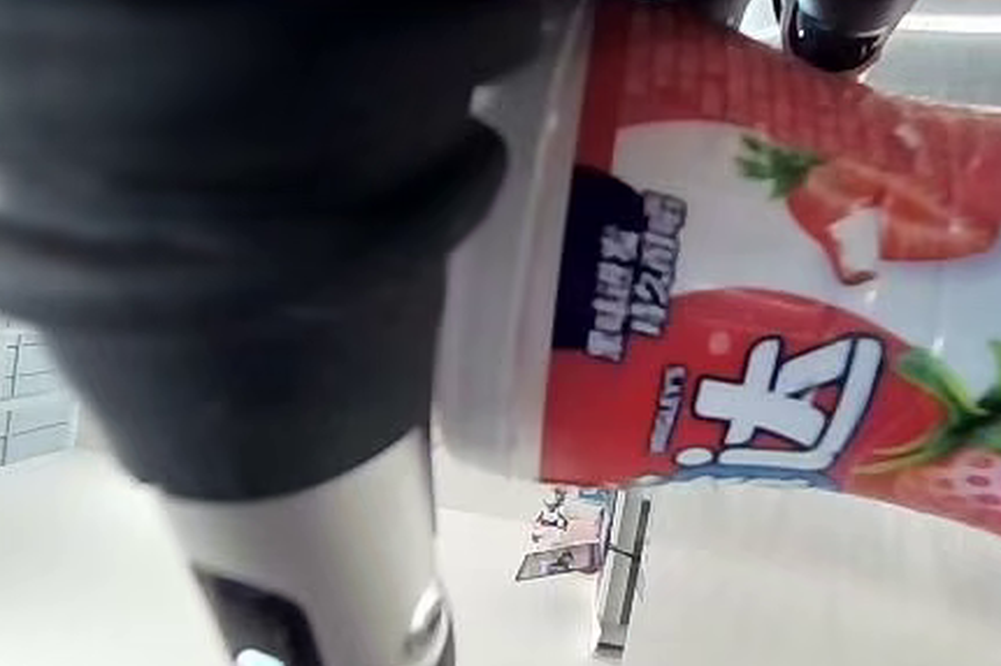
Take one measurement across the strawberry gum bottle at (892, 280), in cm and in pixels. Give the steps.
True size ≈ 5.0 cm
Edge pixels: (860, 496), (920, 103)
Apparent size = √((920 − 860)² + (496 − 103)²) = 398 px
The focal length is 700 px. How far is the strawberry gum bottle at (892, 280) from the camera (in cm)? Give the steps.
Distance from the camera = focal length × true size / apparent size = 700 × 5.0 / 398 = 8.8 cm
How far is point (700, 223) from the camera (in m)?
0.078
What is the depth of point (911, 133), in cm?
8.6
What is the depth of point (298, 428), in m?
0.061
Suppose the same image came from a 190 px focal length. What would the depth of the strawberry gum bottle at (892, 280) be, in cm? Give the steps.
Distance from the camera = focal length × true size / apparent size = 190 × 5.0 / 398 = 2.4 cm
